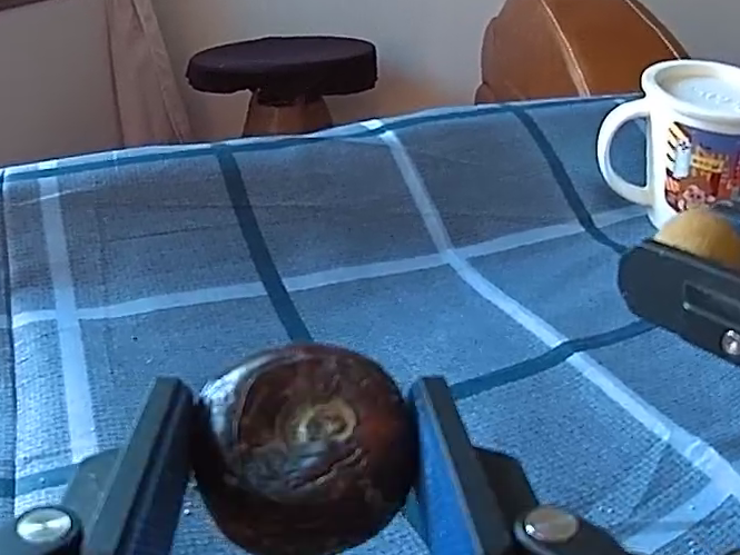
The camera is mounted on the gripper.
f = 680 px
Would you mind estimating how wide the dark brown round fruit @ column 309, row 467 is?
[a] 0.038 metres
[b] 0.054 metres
a
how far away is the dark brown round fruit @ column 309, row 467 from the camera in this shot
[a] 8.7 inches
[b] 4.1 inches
b
